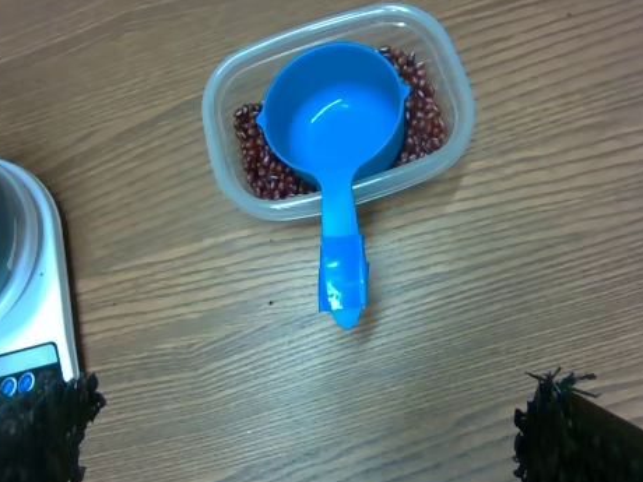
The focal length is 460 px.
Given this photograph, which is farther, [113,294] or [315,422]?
[113,294]

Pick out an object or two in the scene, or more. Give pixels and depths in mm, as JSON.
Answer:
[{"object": "handle", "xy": [340, 254], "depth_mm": 246}, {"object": "scoop", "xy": [336, 115], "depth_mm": 315}]

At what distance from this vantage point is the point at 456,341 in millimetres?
307

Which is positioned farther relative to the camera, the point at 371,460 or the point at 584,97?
the point at 584,97

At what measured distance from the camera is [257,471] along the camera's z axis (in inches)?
12.03

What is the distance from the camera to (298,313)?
32.3 cm

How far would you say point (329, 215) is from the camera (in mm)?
254

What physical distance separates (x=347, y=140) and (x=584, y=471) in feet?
0.835

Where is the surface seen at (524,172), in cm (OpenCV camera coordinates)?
(14.4, -4.9, 32.4)

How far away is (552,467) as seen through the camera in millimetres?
87

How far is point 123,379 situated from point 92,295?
0.069 m

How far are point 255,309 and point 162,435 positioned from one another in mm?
109

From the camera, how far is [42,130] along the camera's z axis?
1.235 feet

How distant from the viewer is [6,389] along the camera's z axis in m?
0.317

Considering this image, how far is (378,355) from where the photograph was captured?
31.1 cm

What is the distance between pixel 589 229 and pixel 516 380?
0.114 m

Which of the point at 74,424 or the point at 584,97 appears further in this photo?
the point at 584,97

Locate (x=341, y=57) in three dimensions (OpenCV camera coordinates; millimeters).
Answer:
(13, -116, 286)
